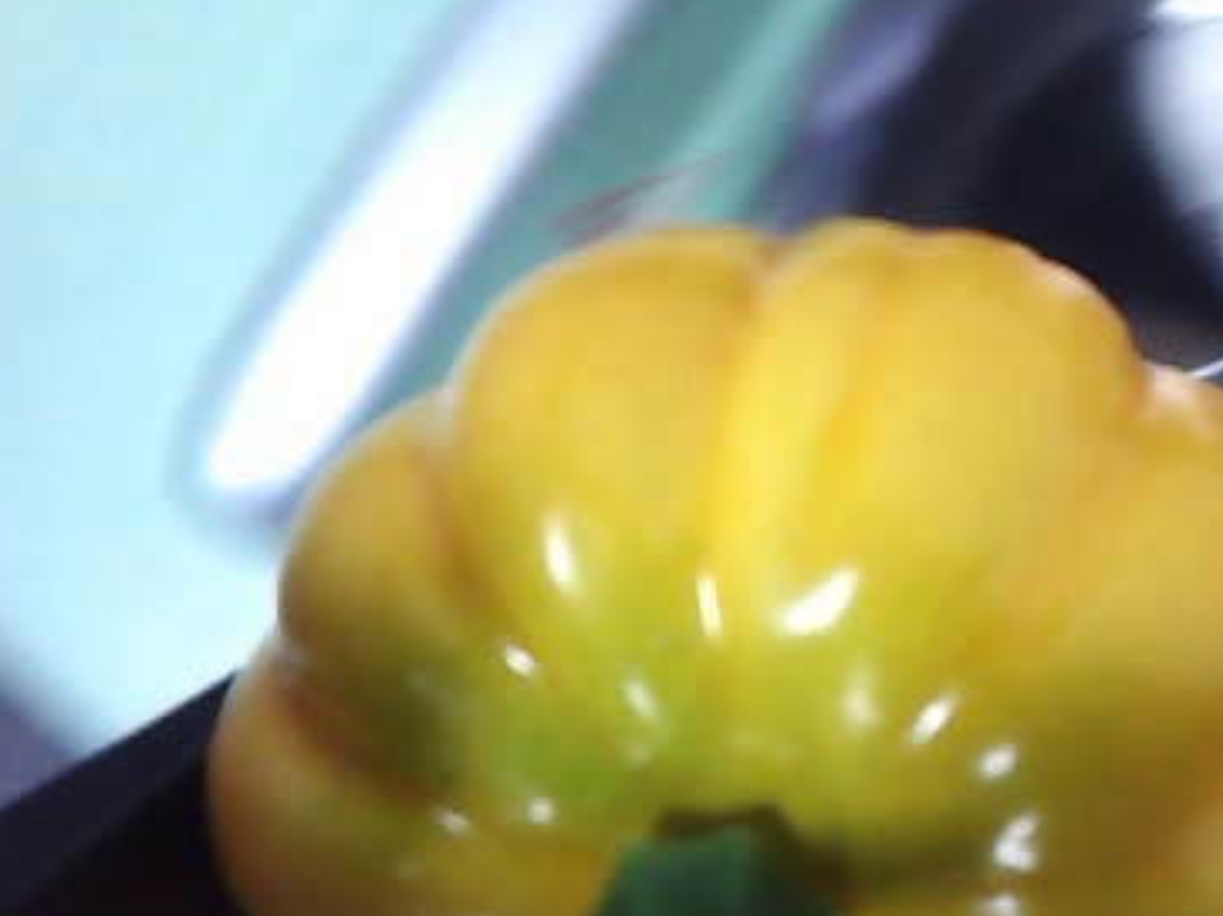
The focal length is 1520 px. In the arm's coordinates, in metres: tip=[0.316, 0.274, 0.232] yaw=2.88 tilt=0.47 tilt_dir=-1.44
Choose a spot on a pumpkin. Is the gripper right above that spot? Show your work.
Pumpkin: at (819, 694)
Where the gripper would land: (816, 699)
Error right in the picture ≈ 0.008 m
Error up in the picture ≈ 0.008 m
Picture right, in the arm's axes = (cos(yaw), sin(yaw)) = (cos(2.88), sin(2.88)) = (-0.966, 0.259)
Picture up, in the arm's axes = (-sin(yaw), cos(yaw)) = (-0.259, -0.966)
Move = error right · picture right + error up · picture up = 0.008 · (-0.966, 0.259) + 0.008 · (-0.259, -0.966) = (-0.010, -0.006) m
Goal = tip + move = (0.316, 0.274) + (-0.010, -0.006) = (0.306, 0.268) m
Length of the move = √((-0.010)² + (-0.006)²) = 0.012 m
Lined up (within 0.02 m)? 0.012 < 0.02, so yes
